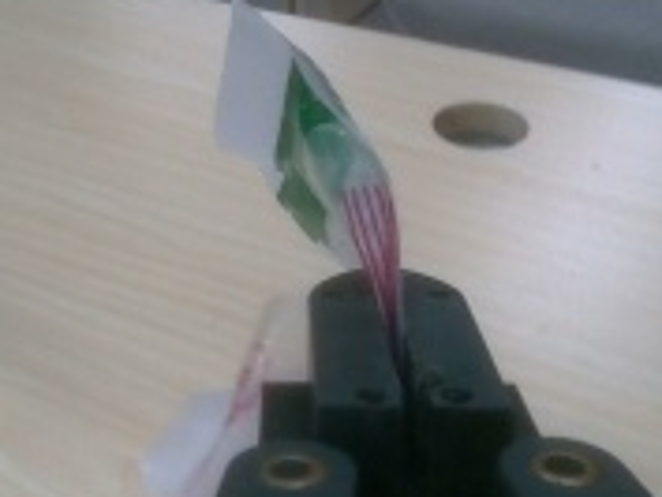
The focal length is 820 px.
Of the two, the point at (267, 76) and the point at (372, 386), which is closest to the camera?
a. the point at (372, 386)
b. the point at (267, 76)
a

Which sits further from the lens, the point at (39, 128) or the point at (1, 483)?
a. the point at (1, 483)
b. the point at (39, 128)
b

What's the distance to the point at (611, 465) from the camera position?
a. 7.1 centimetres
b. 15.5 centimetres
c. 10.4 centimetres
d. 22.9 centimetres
a

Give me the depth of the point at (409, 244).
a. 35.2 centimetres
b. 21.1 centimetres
a

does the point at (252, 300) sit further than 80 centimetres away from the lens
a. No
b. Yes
a

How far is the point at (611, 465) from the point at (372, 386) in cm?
2.4 centimetres

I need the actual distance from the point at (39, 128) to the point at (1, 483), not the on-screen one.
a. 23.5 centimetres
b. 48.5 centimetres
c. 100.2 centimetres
a

